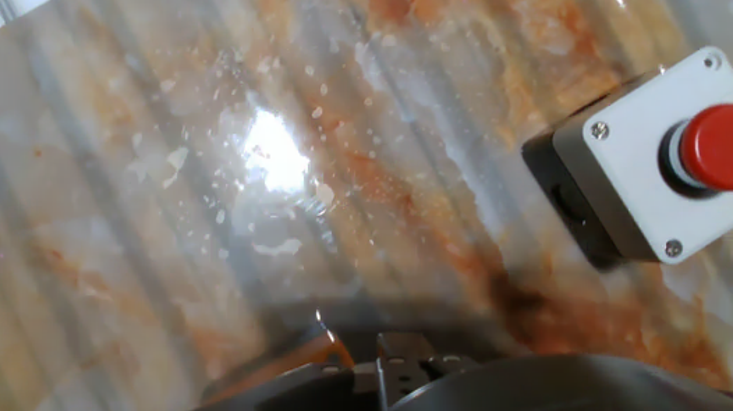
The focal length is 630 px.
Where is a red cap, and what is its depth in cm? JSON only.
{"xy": [707, 142], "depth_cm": 23.9}
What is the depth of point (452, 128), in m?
0.33
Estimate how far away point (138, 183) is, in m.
0.32
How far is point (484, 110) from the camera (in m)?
0.33
